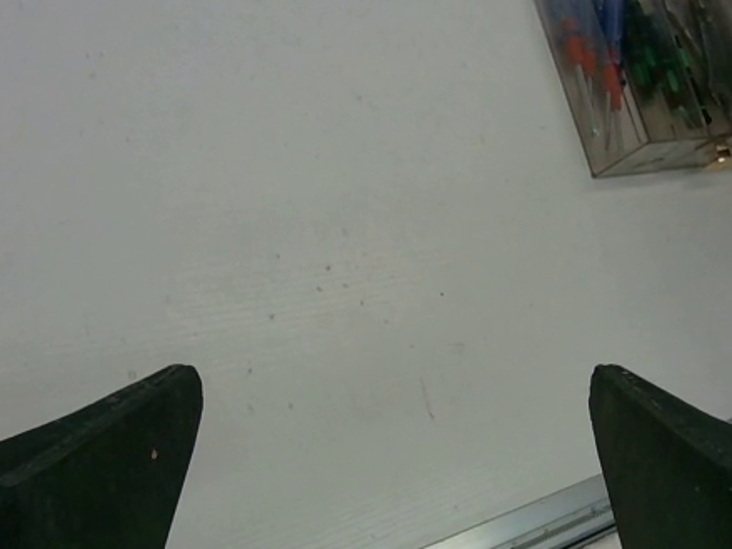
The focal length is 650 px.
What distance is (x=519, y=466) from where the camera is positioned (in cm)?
43.4

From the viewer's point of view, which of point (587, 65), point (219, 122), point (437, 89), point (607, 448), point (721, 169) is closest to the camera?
point (607, 448)

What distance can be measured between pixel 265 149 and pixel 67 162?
11.7 centimetres

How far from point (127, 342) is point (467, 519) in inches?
9.25

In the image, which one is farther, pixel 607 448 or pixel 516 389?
pixel 516 389

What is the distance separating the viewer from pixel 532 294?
47.6cm

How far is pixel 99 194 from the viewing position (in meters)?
0.392

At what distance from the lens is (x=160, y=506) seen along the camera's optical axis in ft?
0.422

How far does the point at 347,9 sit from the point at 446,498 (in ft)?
1.164

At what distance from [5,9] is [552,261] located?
1.287 ft

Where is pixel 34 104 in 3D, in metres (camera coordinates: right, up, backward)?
(-0.191, 0.098, -0.395)

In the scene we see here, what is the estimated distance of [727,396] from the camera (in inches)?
20.28

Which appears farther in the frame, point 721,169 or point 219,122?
point 721,169

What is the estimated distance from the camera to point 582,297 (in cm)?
49.1

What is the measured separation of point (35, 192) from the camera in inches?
14.98

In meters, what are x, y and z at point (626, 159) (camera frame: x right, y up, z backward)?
(0.205, 0.091, -0.501)

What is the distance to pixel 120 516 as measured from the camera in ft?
0.368

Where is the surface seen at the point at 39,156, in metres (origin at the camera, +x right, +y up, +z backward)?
(-0.185, 0.067, -0.387)

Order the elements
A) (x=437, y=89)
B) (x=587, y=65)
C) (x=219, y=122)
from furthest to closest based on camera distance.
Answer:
(x=587, y=65)
(x=437, y=89)
(x=219, y=122)

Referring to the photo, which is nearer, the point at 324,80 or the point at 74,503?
the point at 74,503

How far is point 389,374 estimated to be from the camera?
42.1cm

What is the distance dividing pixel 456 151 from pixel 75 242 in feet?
0.871

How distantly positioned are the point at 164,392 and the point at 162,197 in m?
0.292
